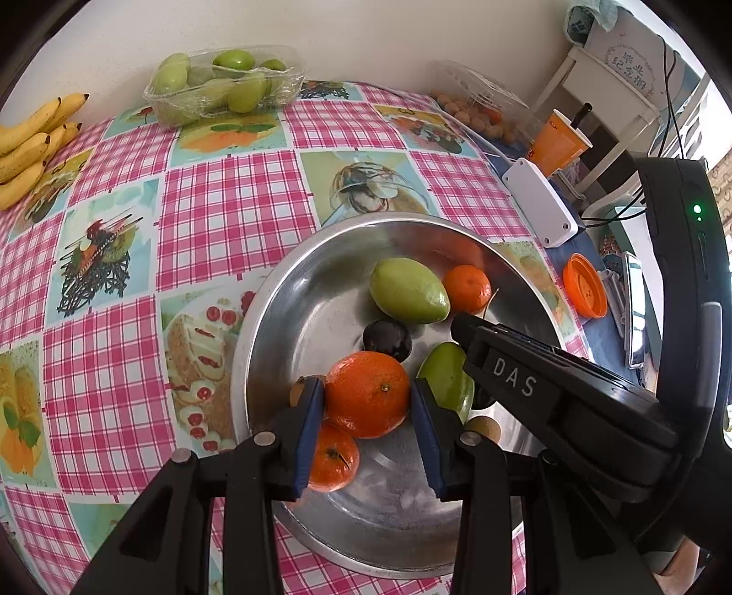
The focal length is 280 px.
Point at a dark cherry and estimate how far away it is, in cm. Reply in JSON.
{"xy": [387, 339], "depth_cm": 16.0}
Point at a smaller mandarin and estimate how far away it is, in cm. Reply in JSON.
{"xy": [331, 462], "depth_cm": 11.8}
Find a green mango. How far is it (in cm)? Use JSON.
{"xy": [406, 290], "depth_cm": 16.3}
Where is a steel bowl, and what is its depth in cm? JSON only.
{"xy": [292, 320], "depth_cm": 15.8}
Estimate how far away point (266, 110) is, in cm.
24.3
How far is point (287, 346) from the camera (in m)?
0.156
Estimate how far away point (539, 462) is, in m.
0.062
